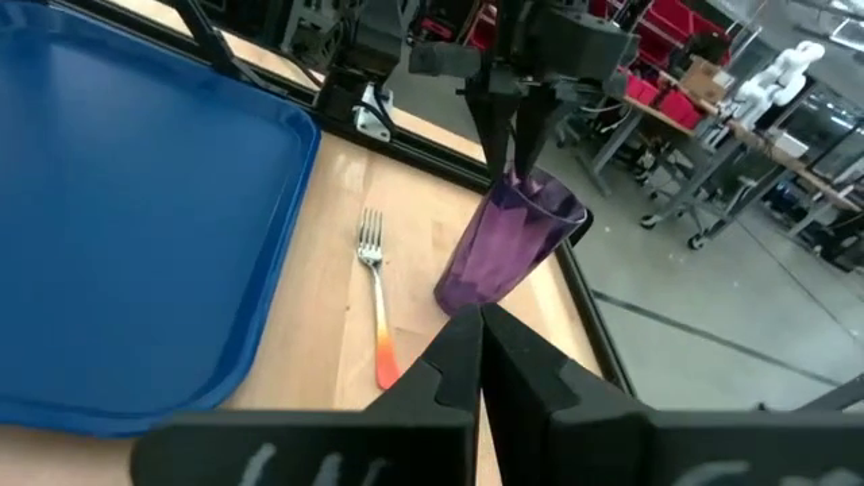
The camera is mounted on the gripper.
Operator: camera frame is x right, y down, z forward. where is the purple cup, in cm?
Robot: (7.6, -2.5, 34.8)
